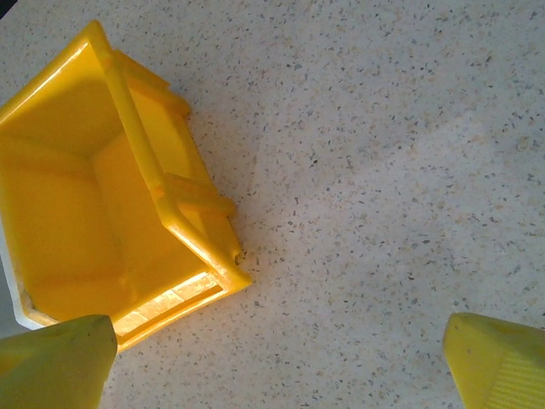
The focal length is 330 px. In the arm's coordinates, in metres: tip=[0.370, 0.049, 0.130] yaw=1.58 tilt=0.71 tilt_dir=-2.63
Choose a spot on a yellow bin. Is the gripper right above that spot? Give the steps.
Yellow bin: pixel (102, 213)
Spot straight below the gripper: (353, 292)
Error right in the picture ~ -0.197 m
Error up in the picture ~ 0.058 m
Picture right, in the arm's axes = (cos(yaw), sin(yaw)) = (cos(1.58), sin(1.58)) = (-0.009, 1.000)
Picture up, in the arm's axes = (-sin(yaw), cos(yaw)) = (-1.000, -0.009)
Move = error right * picture right + error up * picture up = -0.197 * (-0.009, 1.000) + 0.058 * (-1.000, -0.009) = (-0.056, -0.198) m
Target = tip + move = (0.370, 0.049) + (-0.056, -0.198) = (0.314, -0.149) m
Length of the move = sqrt((-0.056)**2 + (-0.198)**2) = 0.206 m
Lined up (within 0.02 m)? 0.206 >= 0.02, so no
